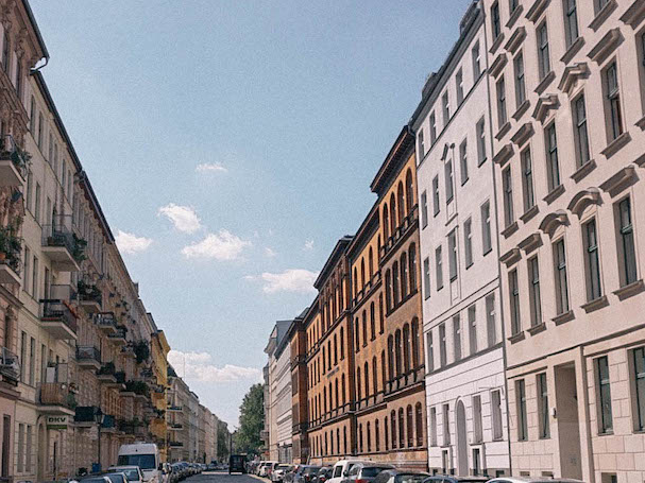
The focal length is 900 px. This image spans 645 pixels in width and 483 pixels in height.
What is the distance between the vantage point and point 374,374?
5638cm

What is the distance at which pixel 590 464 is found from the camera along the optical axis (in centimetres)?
2449

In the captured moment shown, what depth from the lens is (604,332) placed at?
78.4 ft

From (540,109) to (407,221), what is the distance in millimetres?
19020

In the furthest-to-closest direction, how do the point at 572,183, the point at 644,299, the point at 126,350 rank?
the point at 126,350 > the point at 572,183 > the point at 644,299

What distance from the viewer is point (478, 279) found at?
1379 inches

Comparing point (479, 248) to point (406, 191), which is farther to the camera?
point (406, 191)

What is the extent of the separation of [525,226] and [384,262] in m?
23.4

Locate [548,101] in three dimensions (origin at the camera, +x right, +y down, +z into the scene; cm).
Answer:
(672, -414, 2777)

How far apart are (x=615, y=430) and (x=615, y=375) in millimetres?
1409

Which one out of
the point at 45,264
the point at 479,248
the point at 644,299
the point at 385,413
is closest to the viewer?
the point at 644,299

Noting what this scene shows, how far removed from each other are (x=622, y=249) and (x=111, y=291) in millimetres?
48143

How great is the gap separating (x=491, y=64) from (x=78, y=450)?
1207 inches

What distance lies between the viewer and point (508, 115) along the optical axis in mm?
32085

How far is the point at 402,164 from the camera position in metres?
48.9

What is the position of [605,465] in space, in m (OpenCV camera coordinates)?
(7.37, 5.88, 23.63)

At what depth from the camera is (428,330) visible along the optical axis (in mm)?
42759

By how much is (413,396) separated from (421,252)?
7.30m

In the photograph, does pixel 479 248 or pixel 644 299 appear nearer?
pixel 644 299

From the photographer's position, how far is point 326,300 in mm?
79096

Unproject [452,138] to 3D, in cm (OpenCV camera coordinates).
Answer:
(549, -434, 3932)

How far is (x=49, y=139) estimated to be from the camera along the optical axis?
4301 centimetres

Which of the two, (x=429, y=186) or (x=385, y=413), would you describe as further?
(x=385, y=413)
